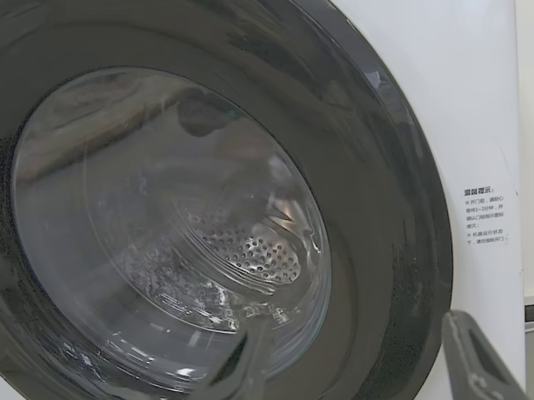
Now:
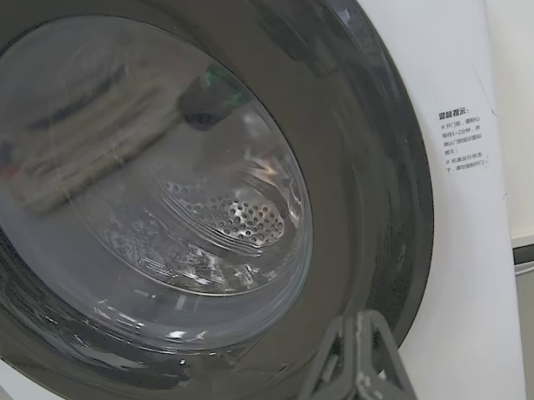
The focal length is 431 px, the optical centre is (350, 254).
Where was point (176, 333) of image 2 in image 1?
[185, 370]
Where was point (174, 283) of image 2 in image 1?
[188, 318]
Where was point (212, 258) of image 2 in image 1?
[227, 299]
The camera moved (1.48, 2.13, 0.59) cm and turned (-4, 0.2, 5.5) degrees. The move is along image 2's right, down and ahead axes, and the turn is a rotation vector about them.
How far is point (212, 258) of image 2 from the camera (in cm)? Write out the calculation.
Match in image 1: (227, 299)
Lens distortion: small
With the camera's turn undone = (227, 299) rotated by (4, -0.2, -5.5) degrees = (230, 280)
Parallax in y = 280 - 258 = 22 px
Pixels from centre = 280 - 254 = 26 px
Depth = (focal length · move down - pixels from centre · move ahead) / parallax = (431 · 2.13 - 26 · 0.59) / 22 = (918.03 - 15.34) / 22 = 902.69 / 22 = 41.0 cm
